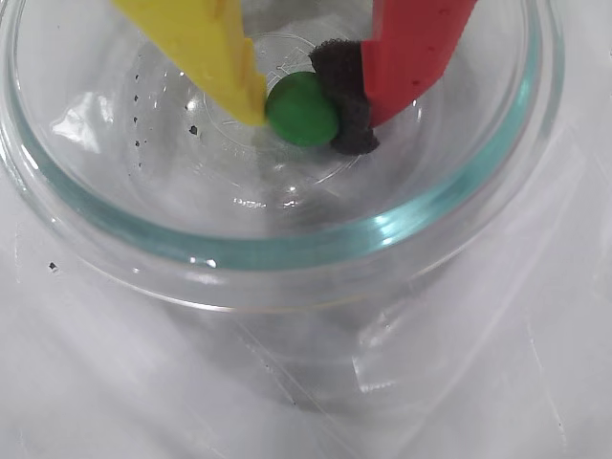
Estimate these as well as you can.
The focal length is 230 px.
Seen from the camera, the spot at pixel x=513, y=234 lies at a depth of 10.5 centimeters.
